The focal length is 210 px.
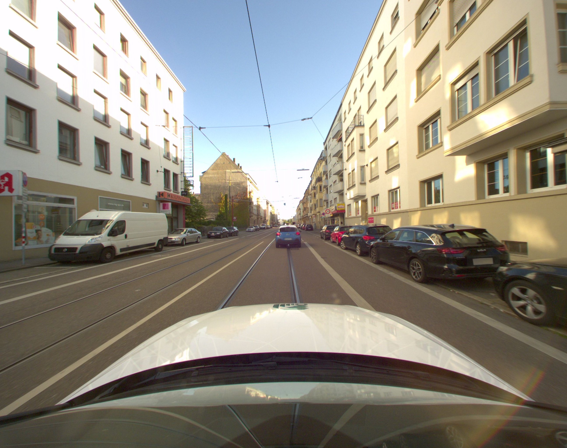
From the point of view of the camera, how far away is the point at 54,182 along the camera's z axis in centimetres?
1123

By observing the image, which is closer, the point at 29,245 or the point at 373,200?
the point at 29,245

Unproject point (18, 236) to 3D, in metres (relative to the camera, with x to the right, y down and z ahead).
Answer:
(-12.44, 0.62, 9.81)

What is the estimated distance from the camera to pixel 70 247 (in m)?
9.03

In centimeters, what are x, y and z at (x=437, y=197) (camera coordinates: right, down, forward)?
(904, -151, 1278)

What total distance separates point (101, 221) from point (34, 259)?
2.99 metres

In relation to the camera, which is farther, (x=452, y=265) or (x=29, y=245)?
(x=29, y=245)

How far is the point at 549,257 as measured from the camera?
3516 millimetres

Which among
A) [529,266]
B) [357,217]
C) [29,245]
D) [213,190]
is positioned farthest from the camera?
[213,190]

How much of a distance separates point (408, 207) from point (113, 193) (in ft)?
66.0

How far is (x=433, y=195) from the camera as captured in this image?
1161cm

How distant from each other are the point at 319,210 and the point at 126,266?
41476 millimetres

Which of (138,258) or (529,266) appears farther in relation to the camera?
(138,258)

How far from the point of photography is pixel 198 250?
13565mm

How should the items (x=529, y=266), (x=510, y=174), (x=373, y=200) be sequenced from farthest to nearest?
(x=373, y=200)
(x=510, y=174)
(x=529, y=266)

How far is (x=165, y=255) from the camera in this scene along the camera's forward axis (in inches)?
460

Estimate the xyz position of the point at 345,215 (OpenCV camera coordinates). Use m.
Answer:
(7.83, -0.93, 28.46)

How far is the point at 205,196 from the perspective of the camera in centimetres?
6502

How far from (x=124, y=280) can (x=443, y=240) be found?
851cm

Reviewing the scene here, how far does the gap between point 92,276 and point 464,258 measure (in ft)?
33.9

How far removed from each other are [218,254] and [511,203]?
12133mm

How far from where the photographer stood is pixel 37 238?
1073 centimetres

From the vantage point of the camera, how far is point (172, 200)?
2135 centimetres
